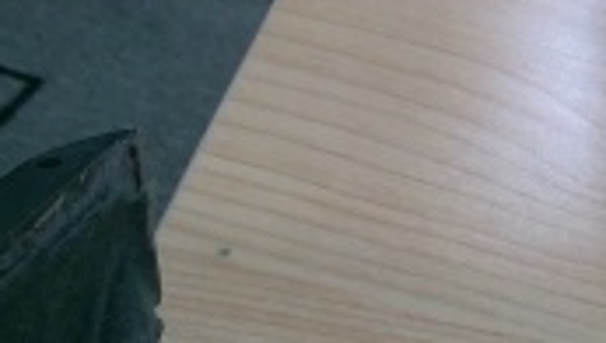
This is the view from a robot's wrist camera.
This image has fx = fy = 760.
what is distance of the point at (x=124, y=215) to the camera
Answer:
88mm.
Looking at this photo, what's the depth of the point at (x=201, y=5)?
Answer:
1275mm.
Let me know the depth of the point at (x=593, y=204).
Answer:
170mm.
At what distance from the camera does the point at (x=208, y=236) appear?
Answer:
149mm.
